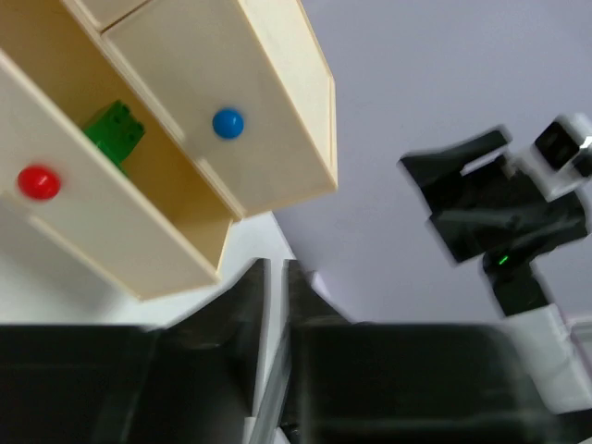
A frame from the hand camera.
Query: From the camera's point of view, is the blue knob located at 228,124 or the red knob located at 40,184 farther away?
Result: blue knob
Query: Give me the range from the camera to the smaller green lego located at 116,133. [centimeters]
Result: 26.0
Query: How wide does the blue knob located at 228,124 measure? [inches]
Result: 0.7
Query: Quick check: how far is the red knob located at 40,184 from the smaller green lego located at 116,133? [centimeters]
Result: 8.9
